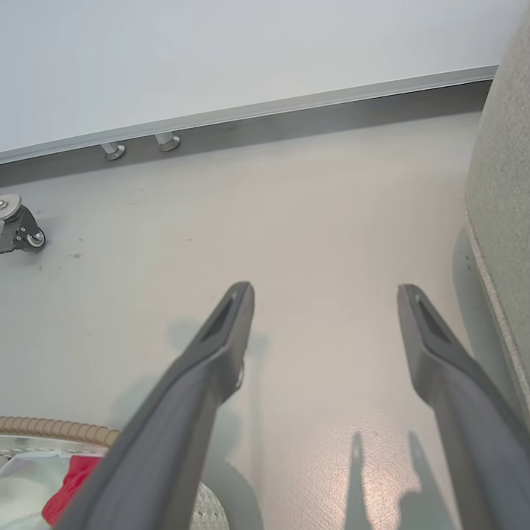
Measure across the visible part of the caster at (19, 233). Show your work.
Actual size ≈ 6.0 cm
Endpoints: (18, 208), (20, 250)
Apparent size = √((20 − 18)² + (250 − 208)²) = 42 px
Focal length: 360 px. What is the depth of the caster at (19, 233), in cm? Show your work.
Depth = focal length × actual size / apparent size = 360 × 6.0 / 42 = 51.4 cm
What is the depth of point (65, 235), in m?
0.549
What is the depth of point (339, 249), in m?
0.444
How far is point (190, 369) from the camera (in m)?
0.079
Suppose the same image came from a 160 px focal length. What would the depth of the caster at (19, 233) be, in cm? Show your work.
Depth = focal length × actual size / apparent size = 160 × 6.0 / 42 = 22.9 cm
